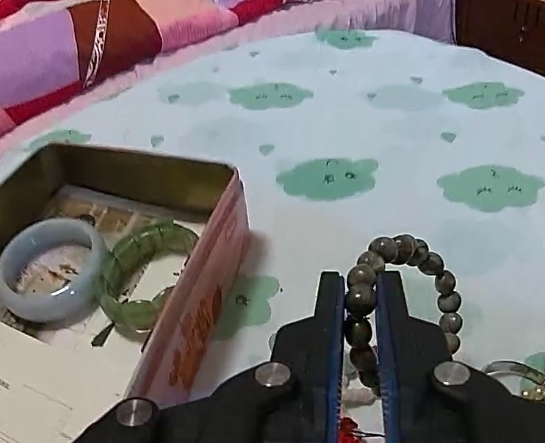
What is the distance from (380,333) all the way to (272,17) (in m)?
1.03

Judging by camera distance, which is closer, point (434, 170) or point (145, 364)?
point (145, 364)

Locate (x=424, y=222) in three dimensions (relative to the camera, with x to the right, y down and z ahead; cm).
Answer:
(8.7, 0.2, 25.2)

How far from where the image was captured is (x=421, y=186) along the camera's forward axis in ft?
0.90

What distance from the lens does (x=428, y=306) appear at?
0.687 feet

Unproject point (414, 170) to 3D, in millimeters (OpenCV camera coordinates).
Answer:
(93, -33, 286)

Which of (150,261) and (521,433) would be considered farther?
(150,261)

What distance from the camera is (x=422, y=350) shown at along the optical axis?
0.09 metres

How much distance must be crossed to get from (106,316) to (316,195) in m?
0.15

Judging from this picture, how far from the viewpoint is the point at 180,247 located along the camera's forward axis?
0.25 m

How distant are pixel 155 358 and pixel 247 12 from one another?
3.153 feet

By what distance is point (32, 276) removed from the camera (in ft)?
0.80

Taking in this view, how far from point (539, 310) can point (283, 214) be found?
0.510 feet

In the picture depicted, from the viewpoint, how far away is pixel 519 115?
0.31 meters

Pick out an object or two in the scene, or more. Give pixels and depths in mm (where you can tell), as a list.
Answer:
- pale bangle (53, 267)
- green bangle (141, 275)
- patchwork quilt (56, 45): 730 mm
- grey bead bracelet (441, 283)
- open pink tin (203, 323): 202 mm

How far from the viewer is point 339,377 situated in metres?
0.09

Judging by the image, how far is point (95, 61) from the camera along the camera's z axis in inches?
30.32

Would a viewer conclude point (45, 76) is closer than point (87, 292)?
No
